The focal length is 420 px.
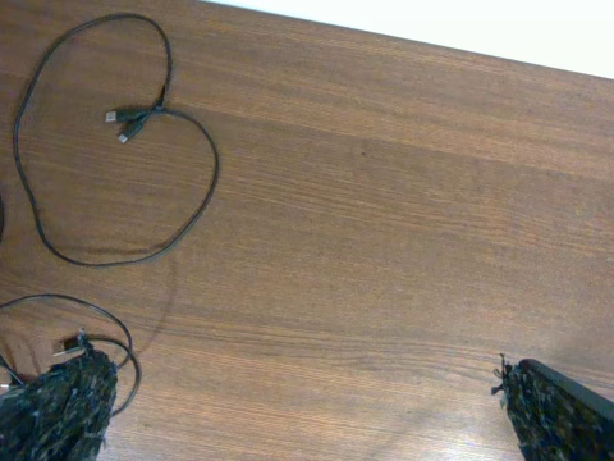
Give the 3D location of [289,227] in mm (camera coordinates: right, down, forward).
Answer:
(-20, -4, 488)

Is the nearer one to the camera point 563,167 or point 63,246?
point 63,246

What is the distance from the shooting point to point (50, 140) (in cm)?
49.3

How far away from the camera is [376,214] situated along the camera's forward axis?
49.7 cm

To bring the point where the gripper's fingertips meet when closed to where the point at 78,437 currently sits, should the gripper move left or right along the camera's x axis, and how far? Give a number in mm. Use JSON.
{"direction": "left", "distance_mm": 48}

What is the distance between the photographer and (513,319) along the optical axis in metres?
0.48

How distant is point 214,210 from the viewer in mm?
487

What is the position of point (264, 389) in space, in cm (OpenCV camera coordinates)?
(-4.6, 17.3, 45.3)

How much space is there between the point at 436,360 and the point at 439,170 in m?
0.23

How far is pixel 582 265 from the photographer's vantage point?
498mm

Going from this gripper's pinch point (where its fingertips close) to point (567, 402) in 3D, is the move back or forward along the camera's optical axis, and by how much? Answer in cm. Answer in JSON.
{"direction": "back", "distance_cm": 2.0}

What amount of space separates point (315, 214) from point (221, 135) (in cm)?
14.9

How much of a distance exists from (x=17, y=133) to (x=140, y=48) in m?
0.18

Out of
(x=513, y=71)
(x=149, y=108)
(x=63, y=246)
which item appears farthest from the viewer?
(x=513, y=71)

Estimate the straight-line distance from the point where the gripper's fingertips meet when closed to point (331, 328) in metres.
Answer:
0.38

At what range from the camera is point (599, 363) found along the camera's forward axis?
1.564ft

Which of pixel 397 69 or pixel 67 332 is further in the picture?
pixel 397 69

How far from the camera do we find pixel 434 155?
20.29 inches

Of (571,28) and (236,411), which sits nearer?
(236,411)

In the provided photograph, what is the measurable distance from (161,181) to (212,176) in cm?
5.9

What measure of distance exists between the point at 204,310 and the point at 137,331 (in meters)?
0.07

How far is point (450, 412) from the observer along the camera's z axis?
0.46 metres

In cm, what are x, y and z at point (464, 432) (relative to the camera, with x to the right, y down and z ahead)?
(17.7, 22.5, 45.5)

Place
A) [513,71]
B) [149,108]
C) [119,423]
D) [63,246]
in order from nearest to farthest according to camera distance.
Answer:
[119,423] < [63,246] < [149,108] < [513,71]

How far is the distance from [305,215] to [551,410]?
1.375 feet

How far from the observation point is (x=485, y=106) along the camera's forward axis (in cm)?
53.3

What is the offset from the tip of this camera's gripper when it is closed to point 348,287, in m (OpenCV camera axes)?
(0.046, 0.032, 0.384)
